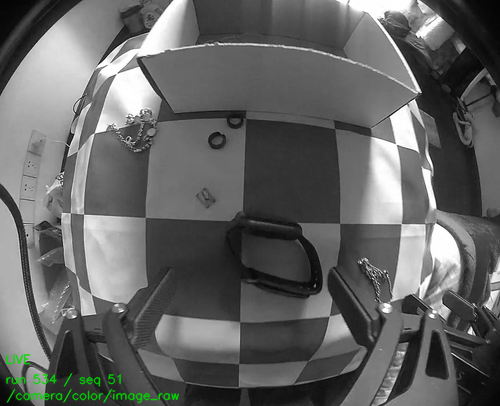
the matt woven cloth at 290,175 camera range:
0.138 m
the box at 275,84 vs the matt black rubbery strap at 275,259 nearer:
the box
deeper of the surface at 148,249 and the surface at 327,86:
the surface at 148,249
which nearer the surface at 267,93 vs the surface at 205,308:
the surface at 267,93
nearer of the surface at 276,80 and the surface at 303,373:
the surface at 276,80
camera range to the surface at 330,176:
0.139 m
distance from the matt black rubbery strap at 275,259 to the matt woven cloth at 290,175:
0.062 m
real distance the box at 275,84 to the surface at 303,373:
0.296 m
